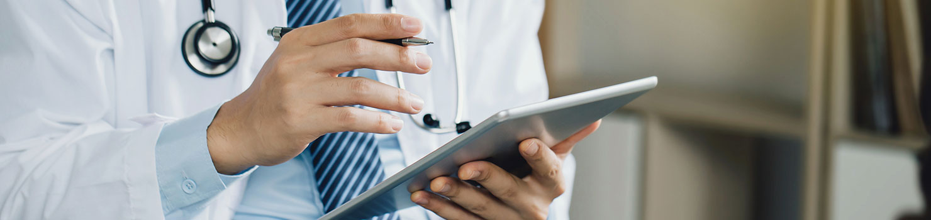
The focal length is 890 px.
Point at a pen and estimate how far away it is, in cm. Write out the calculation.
Pixel: (399, 42)
Edge pixels: (268, 31), (432, 42)
Apparent size = √((432 - 268)² + (42 - 31)²) = 164 px
Actual size ≈ 12.9 cm
Depth = focal length · actual size / apparent size = 890 · 12.9 / 164 = 70.0 cm
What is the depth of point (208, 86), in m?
0.852
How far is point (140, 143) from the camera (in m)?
0.739
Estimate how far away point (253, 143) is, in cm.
69.8
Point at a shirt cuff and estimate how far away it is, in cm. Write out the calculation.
Pixel: (188, 163)
Edge pixels: (186, 206), (191, 115)
Apparent size = √((191 - 186)² + (206 - 115)²) = 91 px
Actual size ≈ 7.6 cm
Depth = focal length · actual size / apparent size = 890 · 7.6 / 91 = 74.3 cm
